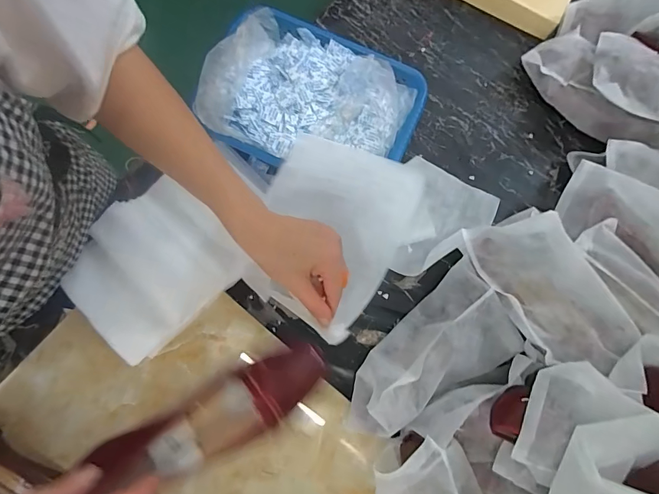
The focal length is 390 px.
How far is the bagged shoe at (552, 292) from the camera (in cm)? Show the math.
Edges: (501, 222), (608, 374)
Real size parallel to the image plane ≈ 27.1 cm
Size in the image = sqrt((608 - 501)^2 + (374 - 222)^2) = 186 px
Depth = focal length * real size / size in the image = 390 * 27.1 / 186 = 56.8 cm
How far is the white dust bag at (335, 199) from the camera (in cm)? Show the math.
Edges: (378, 156), (291, 312)
Real size parallel to the image plane ≈ 23.1 cm
Size in the image = sqrt((378 - 291)^2 + (312 - 156)^2) = 179 px
Depth = focal length * real size / size in the image = 390 * 23.1 / 179 = 50.3 cm
